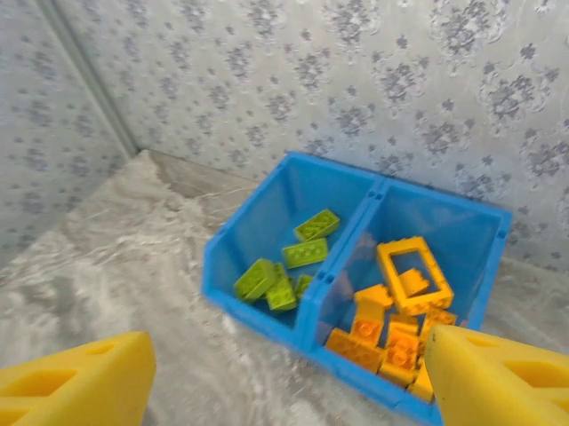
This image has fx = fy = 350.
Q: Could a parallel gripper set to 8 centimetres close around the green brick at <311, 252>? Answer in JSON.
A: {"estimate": true}
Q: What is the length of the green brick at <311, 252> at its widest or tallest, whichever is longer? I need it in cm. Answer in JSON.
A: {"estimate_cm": 6.4}
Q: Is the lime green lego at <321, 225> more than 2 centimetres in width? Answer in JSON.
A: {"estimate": true}
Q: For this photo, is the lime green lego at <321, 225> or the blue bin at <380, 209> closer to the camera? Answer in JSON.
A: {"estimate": "blue bin"}
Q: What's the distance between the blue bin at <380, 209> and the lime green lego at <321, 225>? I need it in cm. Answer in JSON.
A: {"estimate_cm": 11.9}
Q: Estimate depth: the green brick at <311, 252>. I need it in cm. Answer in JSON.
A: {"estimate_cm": 51.4}
